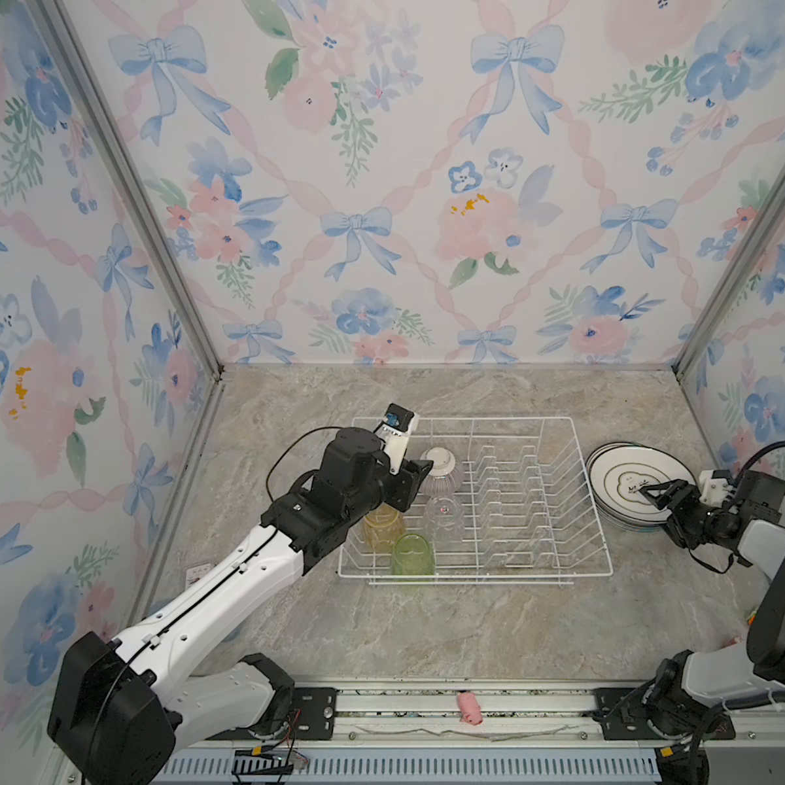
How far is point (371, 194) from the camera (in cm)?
93.4
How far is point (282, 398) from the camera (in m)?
1.17
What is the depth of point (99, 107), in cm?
78.6
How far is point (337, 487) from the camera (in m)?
0.57
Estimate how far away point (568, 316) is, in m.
1.15
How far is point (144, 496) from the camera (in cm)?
95.7
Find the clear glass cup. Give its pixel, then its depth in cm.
(443, 515), 85.4 cm
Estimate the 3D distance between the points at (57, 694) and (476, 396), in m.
0.93
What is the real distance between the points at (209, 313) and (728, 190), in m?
1.11
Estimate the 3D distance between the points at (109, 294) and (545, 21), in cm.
83.7
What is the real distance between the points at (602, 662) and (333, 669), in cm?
44.4
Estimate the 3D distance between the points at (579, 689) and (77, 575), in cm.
81.8
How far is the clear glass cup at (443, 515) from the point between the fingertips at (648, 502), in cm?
39.8
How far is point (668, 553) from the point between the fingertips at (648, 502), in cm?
10.4
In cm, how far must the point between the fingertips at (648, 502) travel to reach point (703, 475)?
10.6
